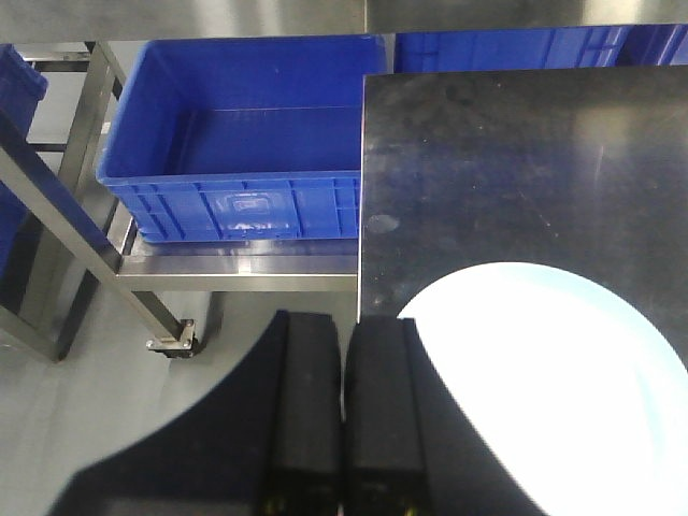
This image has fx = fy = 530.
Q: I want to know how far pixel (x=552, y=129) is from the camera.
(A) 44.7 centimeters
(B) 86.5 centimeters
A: A
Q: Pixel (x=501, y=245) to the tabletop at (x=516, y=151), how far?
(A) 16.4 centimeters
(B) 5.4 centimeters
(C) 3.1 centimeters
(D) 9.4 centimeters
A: D
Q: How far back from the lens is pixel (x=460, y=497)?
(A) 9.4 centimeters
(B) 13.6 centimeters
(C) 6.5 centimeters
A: C
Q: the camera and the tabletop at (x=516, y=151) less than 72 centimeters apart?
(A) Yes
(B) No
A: A
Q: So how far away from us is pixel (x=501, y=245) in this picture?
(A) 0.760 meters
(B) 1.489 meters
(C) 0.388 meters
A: C
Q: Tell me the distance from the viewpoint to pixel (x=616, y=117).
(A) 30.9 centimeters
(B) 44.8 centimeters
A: B
